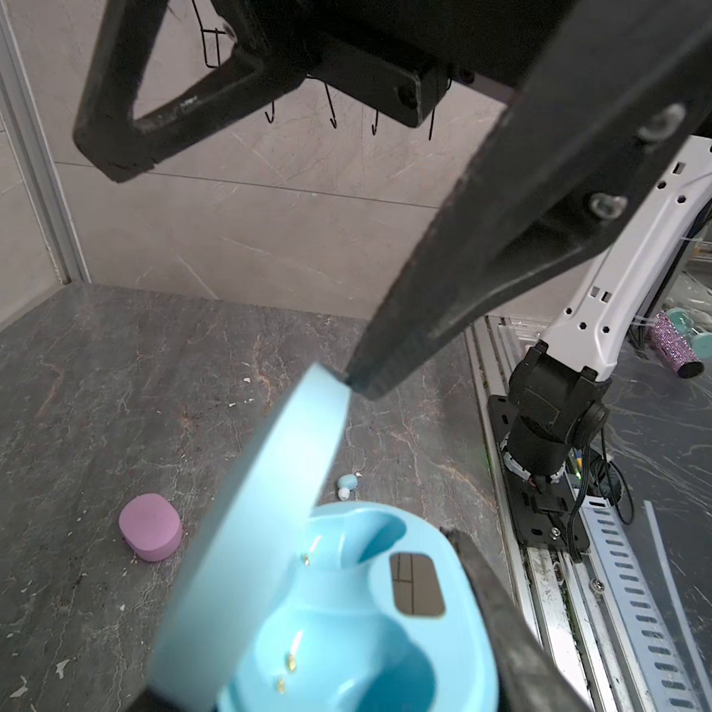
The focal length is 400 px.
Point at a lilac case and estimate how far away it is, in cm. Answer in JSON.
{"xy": [150, 527], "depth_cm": 35.4}
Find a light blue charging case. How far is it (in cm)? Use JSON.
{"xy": [347, 616], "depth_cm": 6.1}
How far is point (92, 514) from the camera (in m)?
0.384
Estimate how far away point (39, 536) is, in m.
0.364
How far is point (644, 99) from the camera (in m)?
0.053
